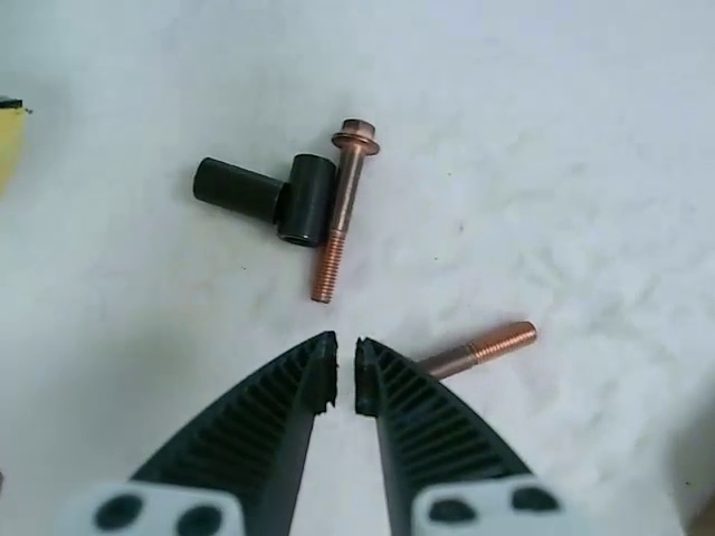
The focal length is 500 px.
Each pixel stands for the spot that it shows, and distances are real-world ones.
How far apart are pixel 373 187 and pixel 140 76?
0.110 metres

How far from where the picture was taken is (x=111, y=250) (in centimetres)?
20.6

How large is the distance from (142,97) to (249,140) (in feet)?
0.161

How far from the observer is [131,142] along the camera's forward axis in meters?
0.212

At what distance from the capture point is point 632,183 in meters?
0.214

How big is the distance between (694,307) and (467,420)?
160 millimetres

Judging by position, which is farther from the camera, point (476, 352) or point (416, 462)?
point (476, 352)

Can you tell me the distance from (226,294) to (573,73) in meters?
0.176

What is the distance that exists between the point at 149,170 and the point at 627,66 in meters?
0.210

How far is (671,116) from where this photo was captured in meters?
0.219

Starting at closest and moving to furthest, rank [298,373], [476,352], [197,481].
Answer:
[197,481]
[298,373]
[476,352]

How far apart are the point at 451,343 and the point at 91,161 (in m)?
0.167

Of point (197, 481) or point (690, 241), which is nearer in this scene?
point (197, 481)

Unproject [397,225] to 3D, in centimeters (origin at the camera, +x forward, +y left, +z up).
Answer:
(20.9, -1.2, 1.8)

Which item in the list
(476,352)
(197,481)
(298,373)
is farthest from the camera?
(476,352)

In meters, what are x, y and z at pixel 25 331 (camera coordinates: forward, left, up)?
(0.201, 0.136, -0.025)

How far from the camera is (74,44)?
217 mm

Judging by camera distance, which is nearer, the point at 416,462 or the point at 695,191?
the point at 416,462

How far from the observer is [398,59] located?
8.62 inches

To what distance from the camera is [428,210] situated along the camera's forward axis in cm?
21.0

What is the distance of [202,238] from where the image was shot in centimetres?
20.8

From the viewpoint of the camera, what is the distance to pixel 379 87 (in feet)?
0.712

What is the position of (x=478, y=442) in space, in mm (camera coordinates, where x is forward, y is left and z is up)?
(92, -20, -32)
